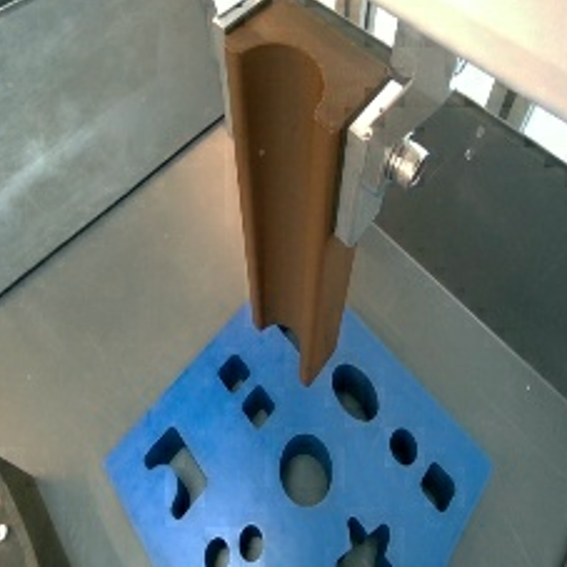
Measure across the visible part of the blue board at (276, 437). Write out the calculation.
True span ≈ 28.9 cm
Edge pixels: (123, 437), (468, 437)
Span in pixels = 468 - 123 = 345 px
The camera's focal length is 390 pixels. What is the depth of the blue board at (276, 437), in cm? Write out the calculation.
Distance = focal length × true span / span in pixels = 390 × 28.9 / 345 = 32.7 cm
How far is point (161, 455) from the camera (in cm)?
34.1
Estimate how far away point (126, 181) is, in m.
0.515
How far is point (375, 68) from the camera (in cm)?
11.5
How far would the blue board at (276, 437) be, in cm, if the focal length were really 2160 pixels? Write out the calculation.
Distance = focal length × true span / span in pixels = 2160 × 28.9 / 345 = 180.9 cm
